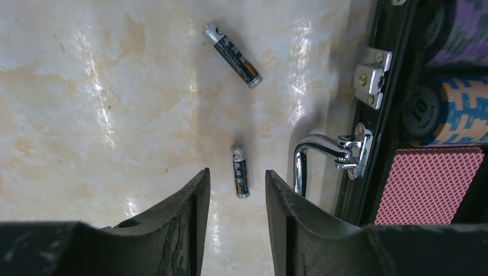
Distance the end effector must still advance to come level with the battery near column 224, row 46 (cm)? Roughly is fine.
5
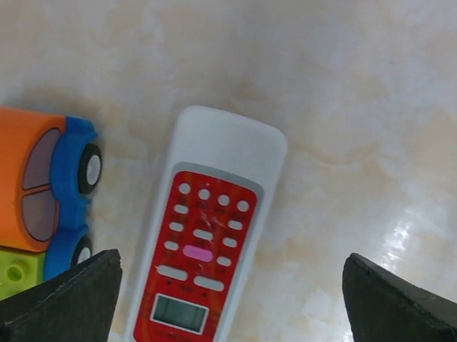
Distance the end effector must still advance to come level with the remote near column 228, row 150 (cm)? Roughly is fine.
6
